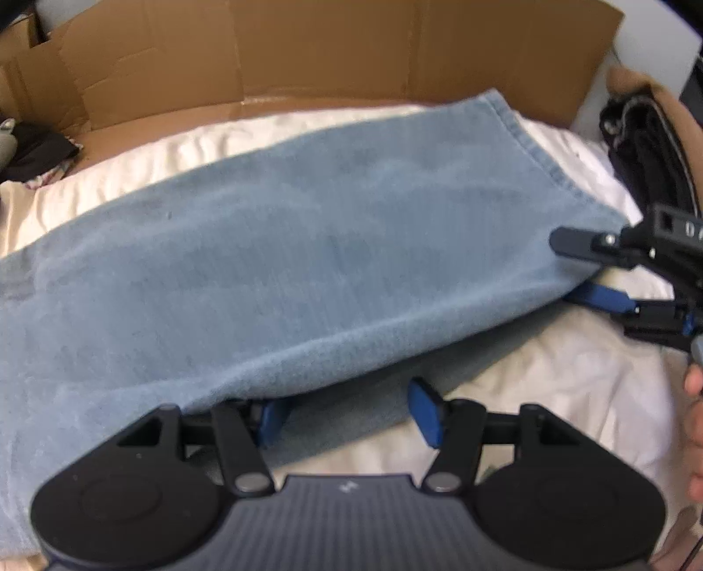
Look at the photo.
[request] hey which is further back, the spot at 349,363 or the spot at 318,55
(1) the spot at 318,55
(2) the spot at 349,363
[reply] (1) the spot at 318,55
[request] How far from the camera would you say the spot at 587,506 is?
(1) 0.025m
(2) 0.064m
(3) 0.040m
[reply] (3) 0.040m
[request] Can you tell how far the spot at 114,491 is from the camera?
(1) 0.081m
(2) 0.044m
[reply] (2) 0.044m
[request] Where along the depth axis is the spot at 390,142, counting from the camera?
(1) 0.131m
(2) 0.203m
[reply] (2) 0.203m
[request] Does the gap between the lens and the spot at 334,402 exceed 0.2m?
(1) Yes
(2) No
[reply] (2) No
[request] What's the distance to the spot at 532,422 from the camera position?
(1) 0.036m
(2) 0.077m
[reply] (2) 0.077m
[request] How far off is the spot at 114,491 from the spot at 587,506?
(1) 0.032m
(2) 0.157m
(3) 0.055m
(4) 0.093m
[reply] (4) 0.093m
